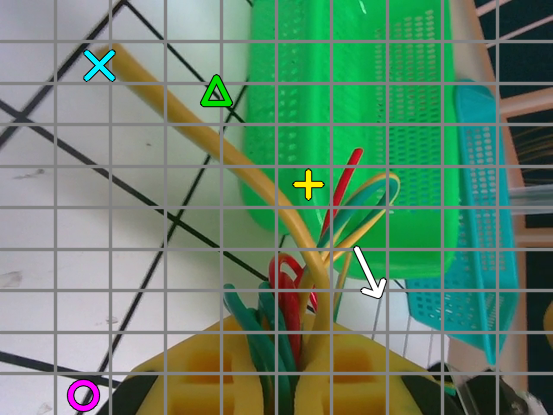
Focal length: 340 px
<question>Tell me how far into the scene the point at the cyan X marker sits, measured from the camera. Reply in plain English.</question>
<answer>The z-distance from the camera to the point at the cyan X marker is 19.6 cm.</answer>
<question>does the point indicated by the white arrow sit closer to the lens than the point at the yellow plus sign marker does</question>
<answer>No.</answer>
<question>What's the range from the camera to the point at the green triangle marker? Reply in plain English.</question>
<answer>Measured from the camera, the point at the green triangle marker is 25.9 cm away.</answer>
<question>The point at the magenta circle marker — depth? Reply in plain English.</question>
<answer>The estimated depth of the point at the magenta circle marker from the camera is 17.8 cm.</answer>
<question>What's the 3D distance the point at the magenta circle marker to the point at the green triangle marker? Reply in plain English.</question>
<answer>The point at the green triangle marker lies at a distance from the point at the magenta circle marker of about 21.2 cm.</answer>
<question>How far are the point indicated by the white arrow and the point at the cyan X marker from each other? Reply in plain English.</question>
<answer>The Euclidean distance from the point indicated by the white arrow to the point at the cyan X marker measures 38.2 cm.</answer>
